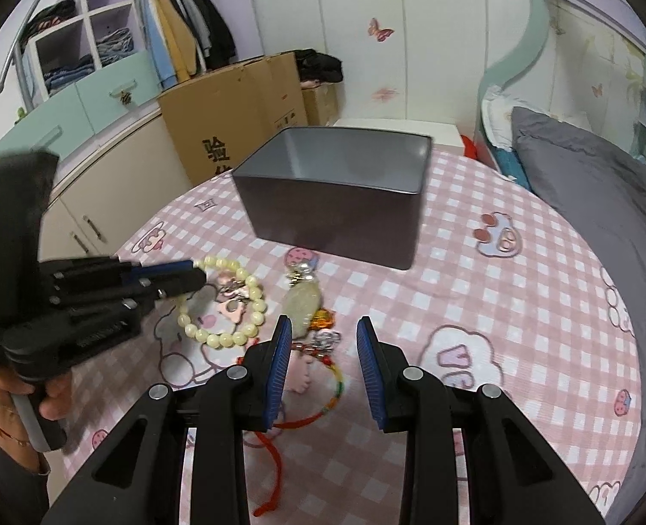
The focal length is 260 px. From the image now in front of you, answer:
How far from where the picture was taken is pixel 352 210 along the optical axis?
16.5 centimetres

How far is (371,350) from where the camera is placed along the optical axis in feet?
0.311

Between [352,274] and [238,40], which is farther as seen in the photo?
[238,40]

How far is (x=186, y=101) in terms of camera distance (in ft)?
2.214

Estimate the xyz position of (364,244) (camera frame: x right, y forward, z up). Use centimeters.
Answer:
(2.9, 18.4, 1.3)

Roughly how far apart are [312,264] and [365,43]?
127.8 cm

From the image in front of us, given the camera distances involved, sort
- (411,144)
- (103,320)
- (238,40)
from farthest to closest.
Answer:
(238,40) > (411,144) > (103,320)

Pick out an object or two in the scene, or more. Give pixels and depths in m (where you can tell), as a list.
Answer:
- cardboard box [233, 116]: 0.696 m
- red cord bracelet [323, 390]
- pale jade pendant [302, 300]: 0.169 m
- dark grey open box [336, 193]: 0.160 m
- round table [516, 322]: 0.143 m

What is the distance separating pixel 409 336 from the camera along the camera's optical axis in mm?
153

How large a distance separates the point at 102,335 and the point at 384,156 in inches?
7.78

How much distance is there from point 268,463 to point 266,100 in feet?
2.721

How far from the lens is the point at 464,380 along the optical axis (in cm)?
12.8

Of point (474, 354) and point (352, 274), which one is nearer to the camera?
point (474, 354)

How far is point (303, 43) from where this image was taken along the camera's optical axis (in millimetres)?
984

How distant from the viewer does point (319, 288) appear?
18.7cm

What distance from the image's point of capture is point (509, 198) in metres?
0.224

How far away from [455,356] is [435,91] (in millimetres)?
1325

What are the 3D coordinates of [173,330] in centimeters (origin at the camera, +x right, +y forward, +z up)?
(-11.5, 17.7, -5.3)
